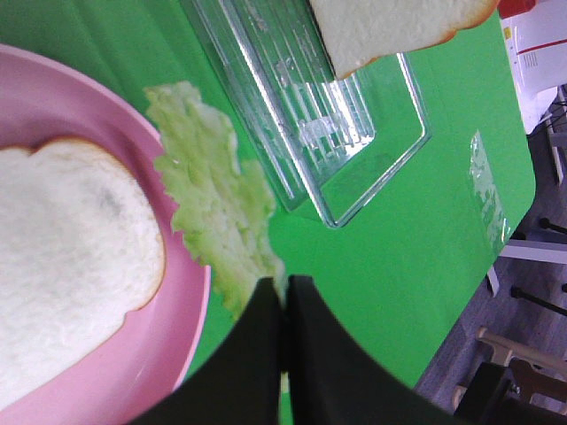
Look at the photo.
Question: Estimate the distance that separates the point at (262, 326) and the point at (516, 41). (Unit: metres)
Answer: around 1.768m

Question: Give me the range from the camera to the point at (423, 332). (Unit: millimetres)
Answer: around 431mm

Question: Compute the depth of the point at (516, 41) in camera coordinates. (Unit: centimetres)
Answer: around 155.0cm

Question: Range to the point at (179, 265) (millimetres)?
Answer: around 243mm

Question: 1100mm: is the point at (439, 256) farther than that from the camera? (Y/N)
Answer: N

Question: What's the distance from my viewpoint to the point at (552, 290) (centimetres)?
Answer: around 246.7cm

